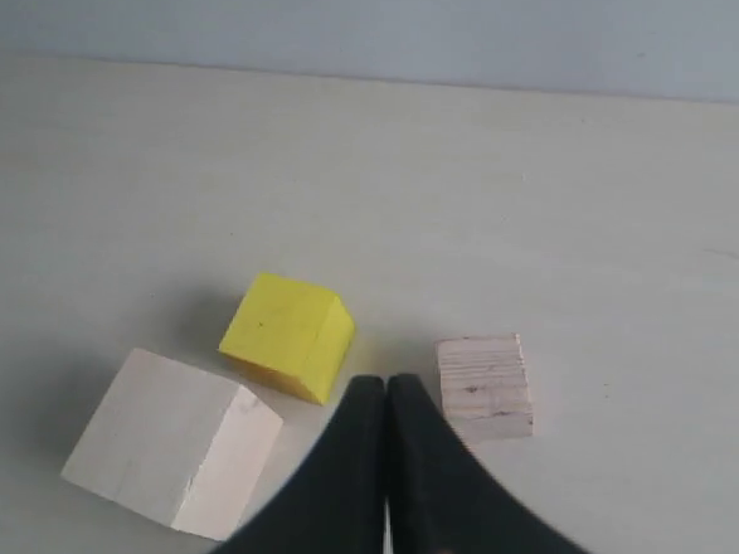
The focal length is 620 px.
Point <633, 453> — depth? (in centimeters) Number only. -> 37.2
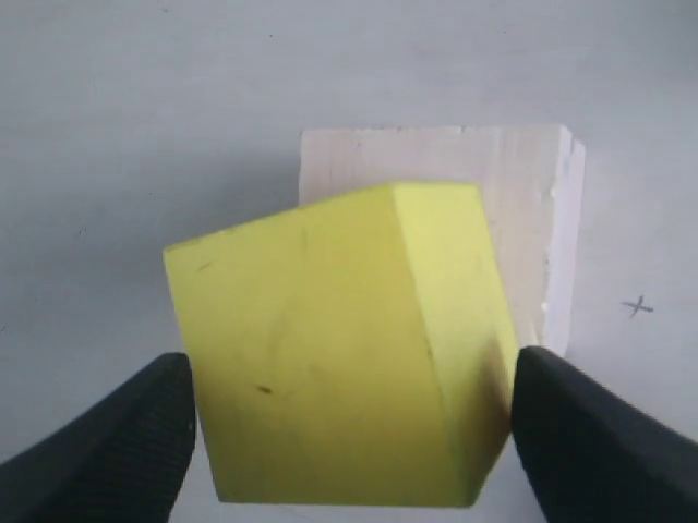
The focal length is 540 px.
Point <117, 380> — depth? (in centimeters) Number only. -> 34.5
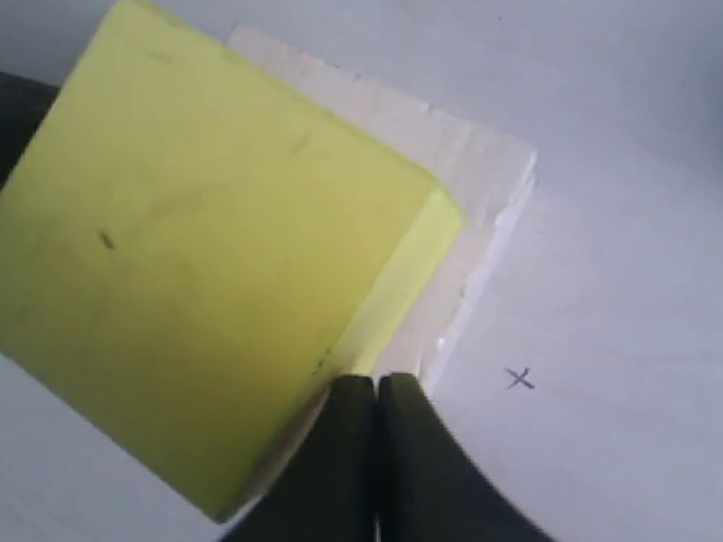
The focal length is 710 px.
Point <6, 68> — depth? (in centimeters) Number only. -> 27.9
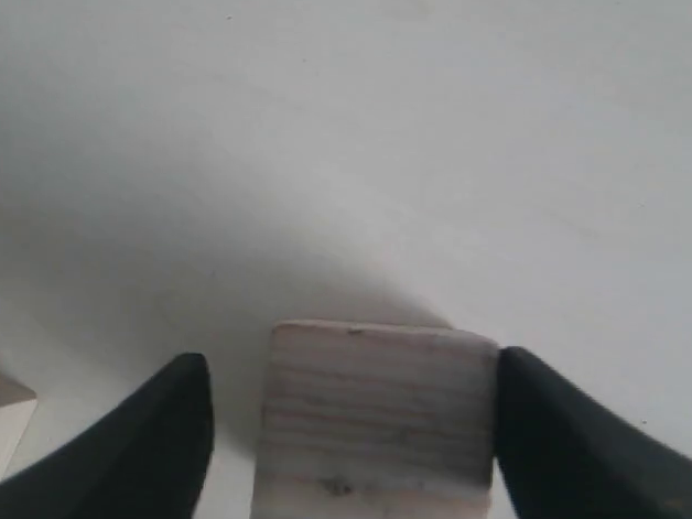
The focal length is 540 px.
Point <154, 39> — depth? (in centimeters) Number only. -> 17.8
